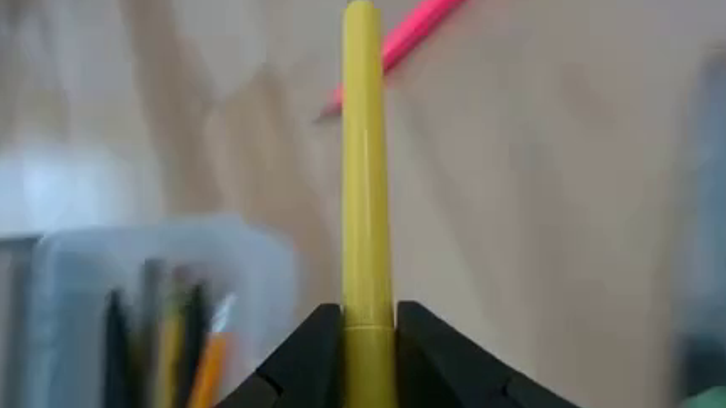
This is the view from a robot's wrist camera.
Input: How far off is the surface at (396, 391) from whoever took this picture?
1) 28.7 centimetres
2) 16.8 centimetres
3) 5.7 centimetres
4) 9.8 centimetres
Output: 4
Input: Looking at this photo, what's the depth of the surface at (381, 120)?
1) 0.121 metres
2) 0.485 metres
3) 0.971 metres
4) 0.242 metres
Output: 1
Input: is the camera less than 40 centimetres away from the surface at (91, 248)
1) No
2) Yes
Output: 2
